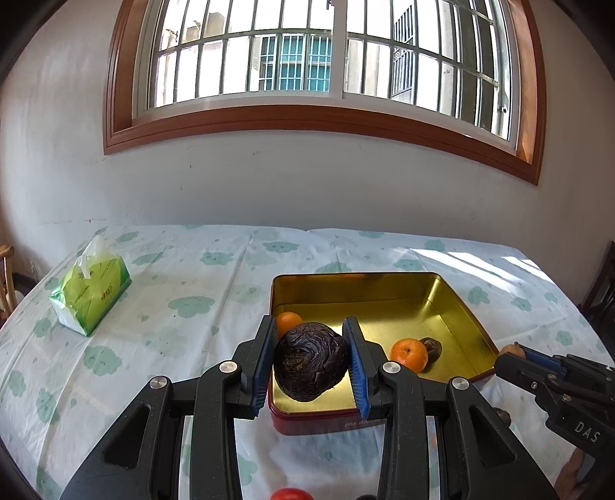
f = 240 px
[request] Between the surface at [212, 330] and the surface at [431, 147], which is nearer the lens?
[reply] The surface at [212, 330].
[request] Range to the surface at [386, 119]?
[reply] 49.7 cm.
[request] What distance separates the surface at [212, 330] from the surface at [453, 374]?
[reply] 29.4 cm.
